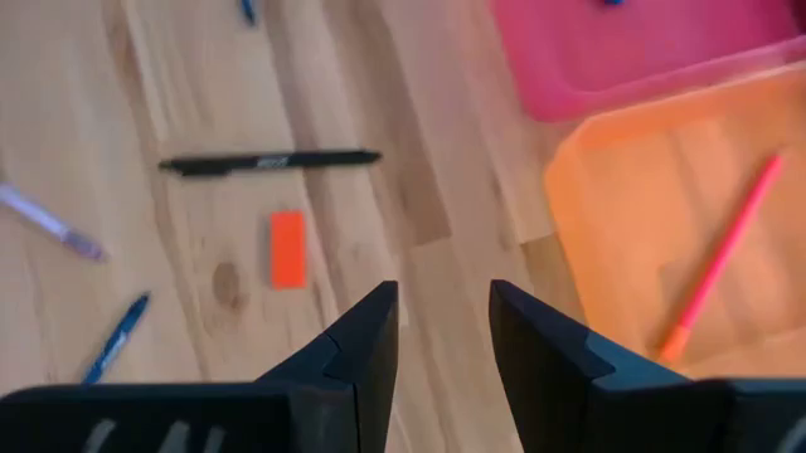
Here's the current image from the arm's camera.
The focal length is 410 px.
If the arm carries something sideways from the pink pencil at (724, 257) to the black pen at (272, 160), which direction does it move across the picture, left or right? Left
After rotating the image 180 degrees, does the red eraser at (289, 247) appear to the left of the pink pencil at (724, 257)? No
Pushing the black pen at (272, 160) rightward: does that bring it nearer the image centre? Yes
